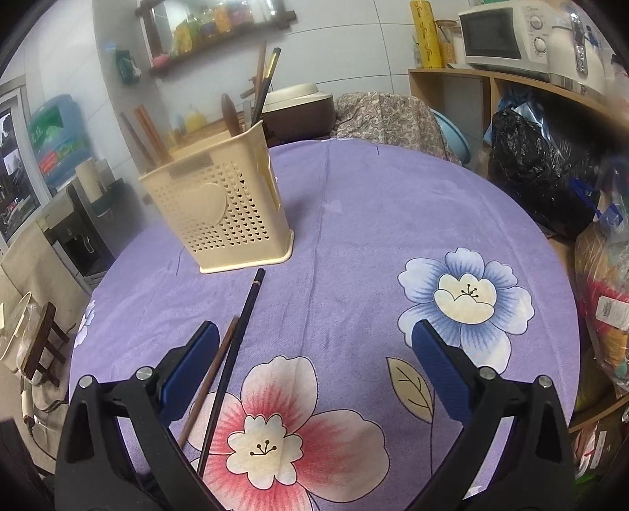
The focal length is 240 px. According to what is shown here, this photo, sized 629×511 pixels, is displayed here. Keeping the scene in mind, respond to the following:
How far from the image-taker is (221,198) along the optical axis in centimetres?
22.6

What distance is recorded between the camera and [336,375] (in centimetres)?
17.1

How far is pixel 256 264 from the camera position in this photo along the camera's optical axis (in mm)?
288

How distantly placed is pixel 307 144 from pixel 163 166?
45.2 centimetres

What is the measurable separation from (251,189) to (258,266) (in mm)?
102

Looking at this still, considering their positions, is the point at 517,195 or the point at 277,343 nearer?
the point at 277,343

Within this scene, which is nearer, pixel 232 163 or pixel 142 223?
pixel 232 163

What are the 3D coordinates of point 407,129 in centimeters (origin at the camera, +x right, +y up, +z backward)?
(31.4, 41.9, -69.5)

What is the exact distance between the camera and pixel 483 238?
0.235 metres

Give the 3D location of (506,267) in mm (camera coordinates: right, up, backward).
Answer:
(204, -14, -197)

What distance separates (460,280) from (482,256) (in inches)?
1.86

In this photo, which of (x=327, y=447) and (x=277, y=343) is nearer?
(x=327, y=447)

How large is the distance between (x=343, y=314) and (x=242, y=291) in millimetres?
119

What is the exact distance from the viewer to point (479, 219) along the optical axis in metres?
0.258

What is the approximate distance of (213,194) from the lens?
8.75 inches

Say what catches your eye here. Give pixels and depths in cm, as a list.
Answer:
- cream plastic utensil holder (220, 220): 24.6 cm
- purple flowered cloth (354, 220): 31.1 cm

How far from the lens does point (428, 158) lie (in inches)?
16.20

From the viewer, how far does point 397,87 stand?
0.967 metres
